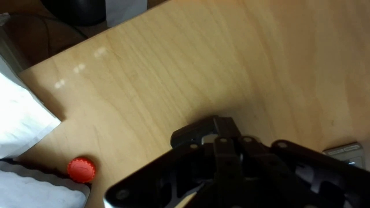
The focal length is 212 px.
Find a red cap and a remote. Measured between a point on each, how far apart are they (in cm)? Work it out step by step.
Red cap: pixel (81, 170), depth: about 24.2 cm
Remote: pixel (189, 133), depth: about 20.0 cm
Offset in the image plane: about 13.1 cm
Depth offset = 24.2 - 20.0 = 4.2 cm
Straight-line distance = sqrt(offset in the image plane^2 + depth offset^2) = sqrt(13.1^2 + 4.2^2) = 13.8 cm
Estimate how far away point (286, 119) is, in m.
0.219
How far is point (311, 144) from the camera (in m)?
0.228
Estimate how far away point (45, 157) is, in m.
0.244
